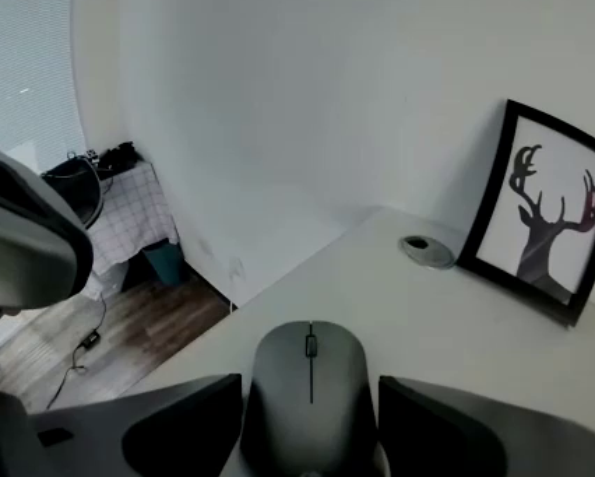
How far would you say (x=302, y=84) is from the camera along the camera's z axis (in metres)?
0.334

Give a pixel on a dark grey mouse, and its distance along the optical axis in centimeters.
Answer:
(312, 420), 6.5 centimeters

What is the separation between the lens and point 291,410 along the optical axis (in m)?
0.068

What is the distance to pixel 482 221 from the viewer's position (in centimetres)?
17.5

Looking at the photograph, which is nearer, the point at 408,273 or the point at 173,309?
the point at 408,273

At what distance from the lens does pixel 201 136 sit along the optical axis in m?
0.601

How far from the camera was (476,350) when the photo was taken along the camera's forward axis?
0.351 feet

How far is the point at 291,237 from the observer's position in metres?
0.504

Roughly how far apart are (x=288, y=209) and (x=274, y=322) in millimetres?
359

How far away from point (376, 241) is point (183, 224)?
104.1 centimetres

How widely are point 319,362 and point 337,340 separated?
1.6 cm

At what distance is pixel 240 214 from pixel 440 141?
1.704 feet

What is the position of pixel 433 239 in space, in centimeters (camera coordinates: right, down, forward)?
(16.8, -0.3, 23.4)

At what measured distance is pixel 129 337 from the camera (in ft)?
3.077

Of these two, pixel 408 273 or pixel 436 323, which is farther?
pixel 408 273

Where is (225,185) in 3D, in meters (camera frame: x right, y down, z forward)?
(-0.210, -0.159, 0.613)

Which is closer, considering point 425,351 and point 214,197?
point 425,351

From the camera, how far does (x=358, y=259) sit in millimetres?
202
